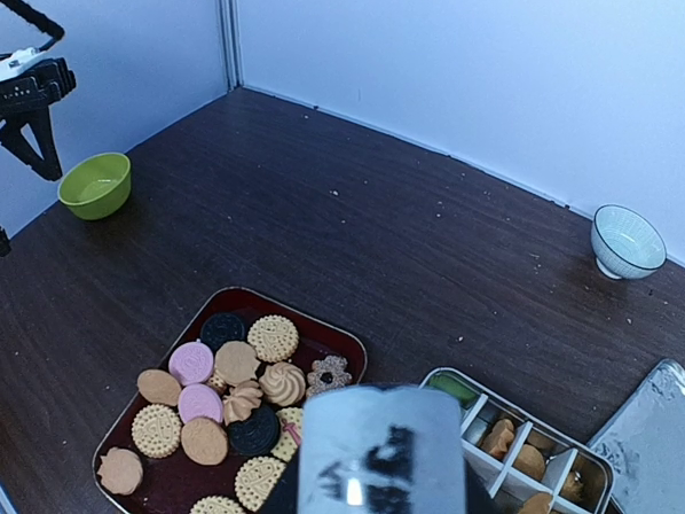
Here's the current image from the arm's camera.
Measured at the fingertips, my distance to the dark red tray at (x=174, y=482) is 0.26 meters.
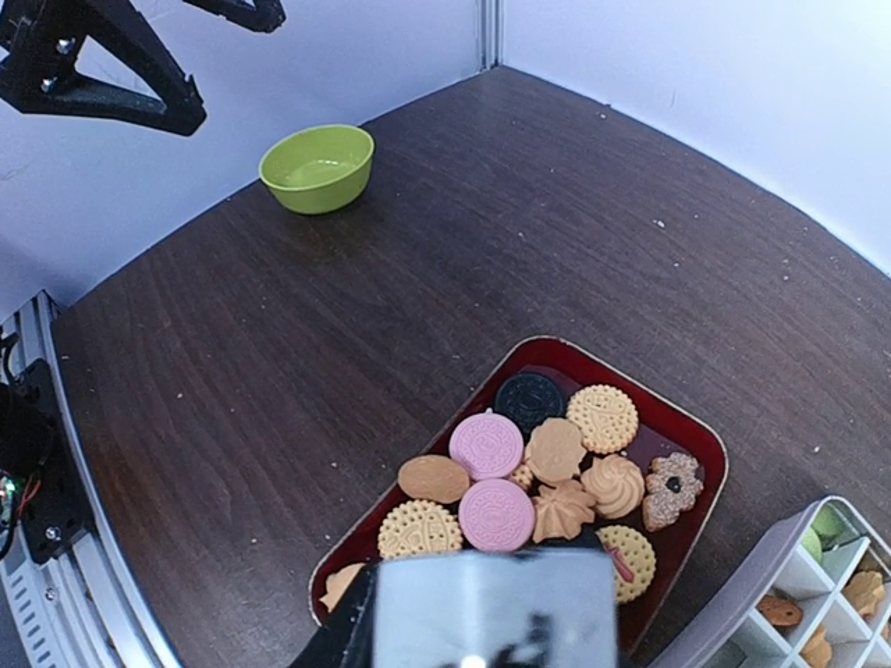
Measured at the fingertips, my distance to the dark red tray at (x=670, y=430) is 0.24 meters.
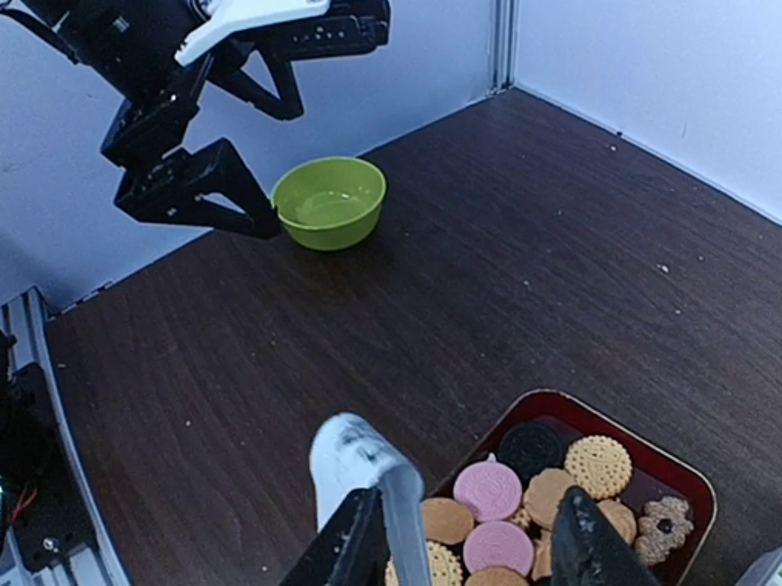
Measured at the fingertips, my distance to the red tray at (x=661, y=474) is 0.30 meters.
